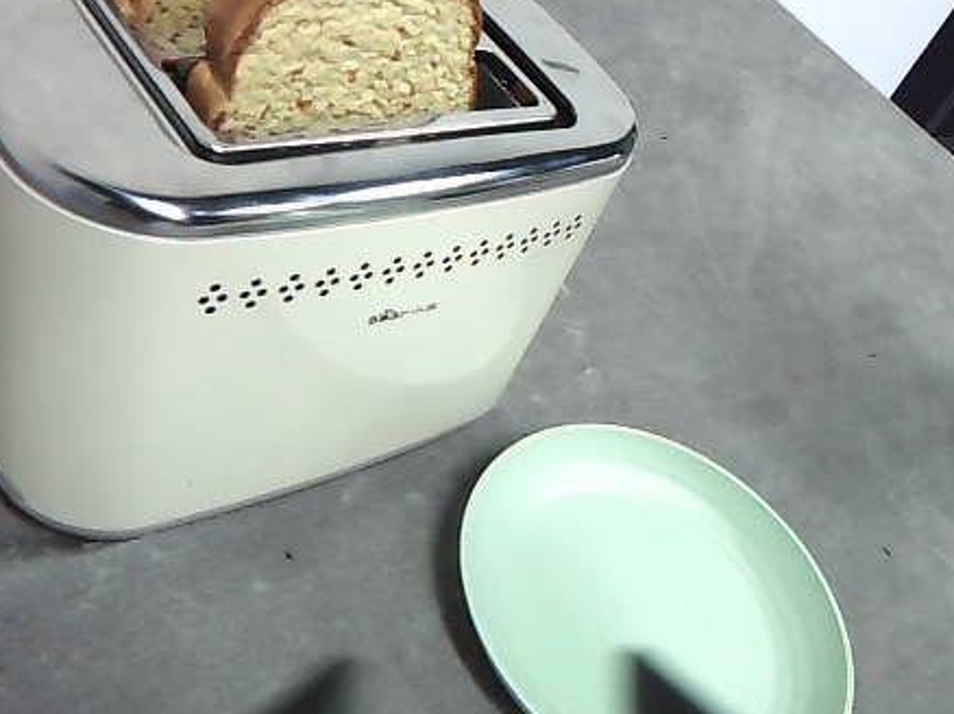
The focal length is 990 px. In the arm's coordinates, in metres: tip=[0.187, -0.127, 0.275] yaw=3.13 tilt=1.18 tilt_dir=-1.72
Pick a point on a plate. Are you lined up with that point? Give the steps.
Plate: pixel (613, 543)
Where the gripper would land if lowered straight down: below the picture
Error right in the picture: about 0.144 m
Error up in the picture: about 0.253 m
Picture right, in the arm's axes = (cos(yaw), sin(yaw)) = (cos(3.13), sin(3.13)) = (-1.000, 0.012)
Picture up, in the arm's axes = (-sin(yaw), cos(yaw)) = (-0.012, -1.000)
Move = error right * picture right + error up * picture up = 0.144 * (-1.000, 0.012) + 0.253 * (-0.012, -1.000) = (-0.147, -0.251) m
Goal = tip + move = (0.187, -0.127) + (-0.147, -0.251) = (0.040, -0.378) m
Length of the move = sqrt((-0.147)^2 + (-0.251)^2) = 0.291 m
Lined up (within 0.02 m)? 0.291 >= 0.02, so no
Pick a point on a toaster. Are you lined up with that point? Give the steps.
Toaster: pixel (186, 321)
Where the gripper would land if lowered straight down: below the picture
Error right in the picture: about -0.065 m
Error up in the picture: about 0.177 m
Picture right, in the arm's axes = (cos(yaw), sin(yaw)) = (cos(3.13), sin(3.13)) = (-1.000, 0.012)
Picture up, in the arm's axes = (-sin(yaw), cos(yaw)) = (-0.012, -1.000)
Move = error right * picture right + error up * picture up = -0.065 * (-1.000, 0.012) + 0.177 * (-0.012, -1.000) = (0.063, -0.178) m
Goal = tip + move = (0.187, -0.127) + (0.063, -0.178) = (0.250, -0.305) m
Length of the move = sqrt(0.063^2 + (-0.178)^2) = 0.189 m
Lined up (within 0.02 m)? 0.189 >= 0.02, so no
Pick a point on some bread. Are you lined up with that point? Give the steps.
Bread: pixel (347, 31)
Where the gripper would land if lowered straight down: below the picture
Error right in the picture: about -0.037 m
Error up in the picture: about 0.254 m
Picture right, in the arm's axes = (cos(yaw), sin(yaw)) = (cos(3.13), sin(3.13)) = (-1.000, 0.012)
Picture up, in the arm's axes = (-sin(yaw), cos(yaw)) = (-0.012, -1.000)
Move = error right * picture right + error up * picture up = -0.037 * (-1.000, 0.012) + 0.254 * (-0.012, -1.000) = (0.034, -0.254) m
Goal = tip + move = (0.187, -0.127) + (0.034, -0.254) = (0.221, -0.381) m
Length of the move = sqrt(0.034^2 + (-0.254)^2) = 0.256 m
Lined up (within 0.02 m)? 0.256 >= 0.02, so no
